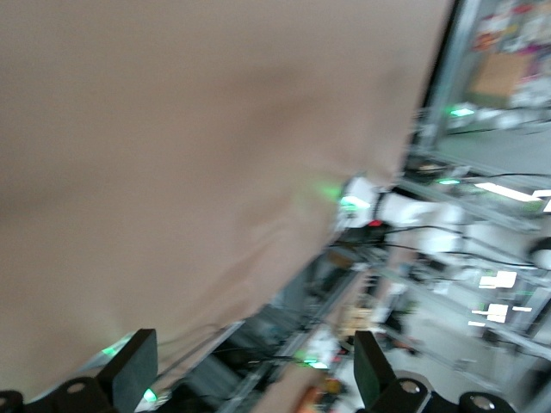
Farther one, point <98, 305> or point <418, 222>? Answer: point <418, 222>
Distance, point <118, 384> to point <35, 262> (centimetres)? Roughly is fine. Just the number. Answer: 40
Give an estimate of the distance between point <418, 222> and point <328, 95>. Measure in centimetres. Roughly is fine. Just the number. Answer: 62
